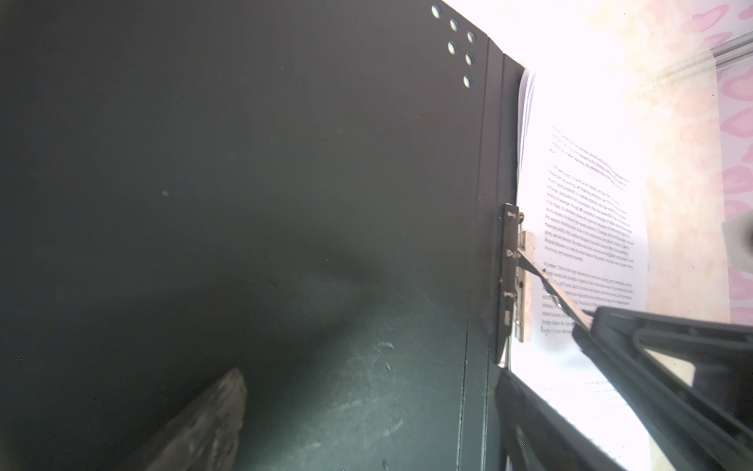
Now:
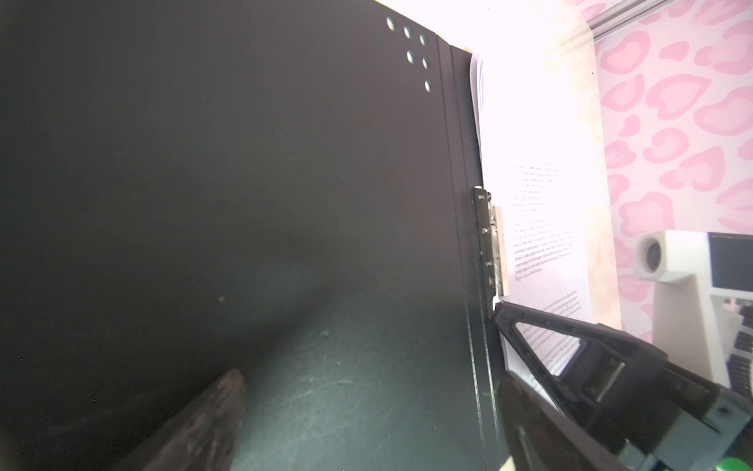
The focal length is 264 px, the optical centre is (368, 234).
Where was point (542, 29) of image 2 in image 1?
[669, 38]
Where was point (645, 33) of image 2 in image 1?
out of view
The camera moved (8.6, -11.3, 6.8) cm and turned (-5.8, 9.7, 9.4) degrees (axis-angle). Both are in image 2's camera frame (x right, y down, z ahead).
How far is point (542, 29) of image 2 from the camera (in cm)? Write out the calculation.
Match in image 1: (669, 38)
Lens distortion: small, but non-square pixels can throw off triangulation
Estimated depth ≈ 32.7 cm
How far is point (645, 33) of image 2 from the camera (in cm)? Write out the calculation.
Match in image 1: out of view, so can't triangulate
Estimated depth ≈ 51.3 cm
